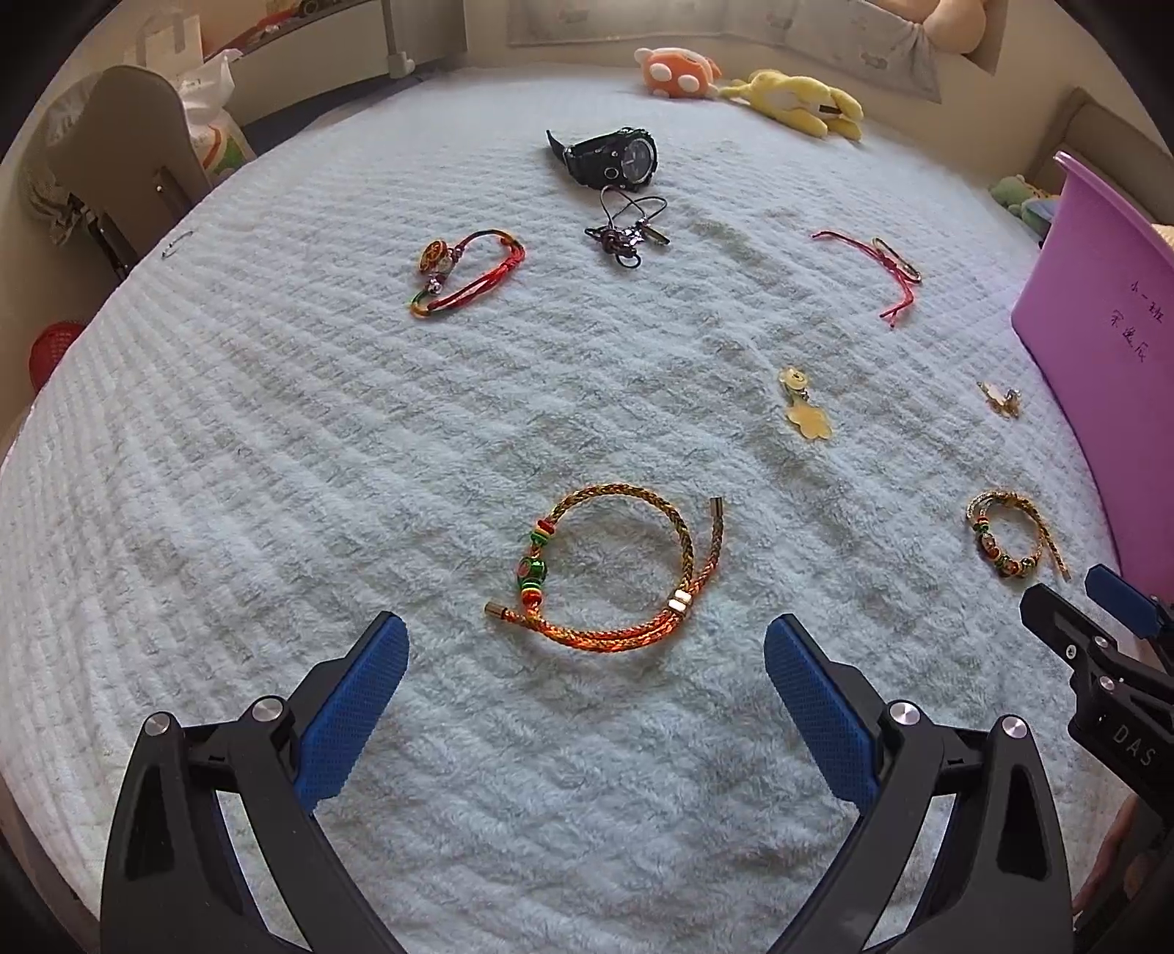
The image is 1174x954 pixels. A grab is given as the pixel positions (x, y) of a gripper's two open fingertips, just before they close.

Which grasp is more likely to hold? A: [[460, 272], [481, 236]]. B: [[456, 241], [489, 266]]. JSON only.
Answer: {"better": "B", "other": "slips"}

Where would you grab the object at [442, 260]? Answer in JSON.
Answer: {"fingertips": [[411, 243], [500, 266]]}

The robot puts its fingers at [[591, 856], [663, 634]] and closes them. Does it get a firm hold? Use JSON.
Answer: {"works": false, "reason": "slips"}

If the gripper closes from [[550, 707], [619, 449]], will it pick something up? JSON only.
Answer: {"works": true}

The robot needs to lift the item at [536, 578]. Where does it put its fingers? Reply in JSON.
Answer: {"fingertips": [[525, 503], [657, 676]]}

